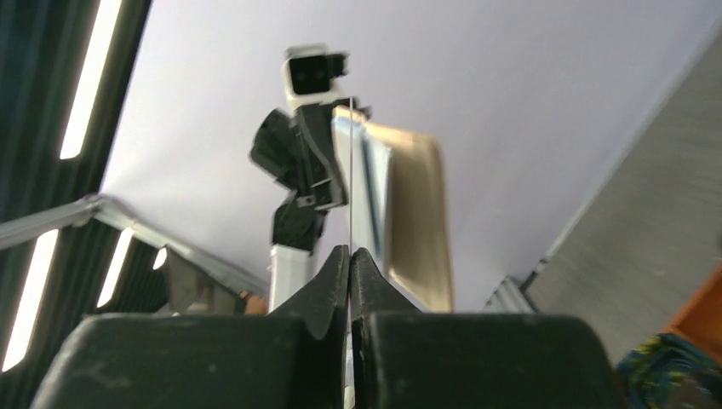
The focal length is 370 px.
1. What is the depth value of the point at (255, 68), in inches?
The camera is 28.9 in from the point at (255, 68).
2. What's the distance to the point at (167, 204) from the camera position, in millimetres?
Roughly 839 mm.
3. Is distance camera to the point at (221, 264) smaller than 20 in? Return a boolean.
False
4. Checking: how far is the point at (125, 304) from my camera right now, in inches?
Around 153.2 in.
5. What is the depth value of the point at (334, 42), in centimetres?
That's 71.3 cm.
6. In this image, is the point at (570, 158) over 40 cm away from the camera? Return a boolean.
True
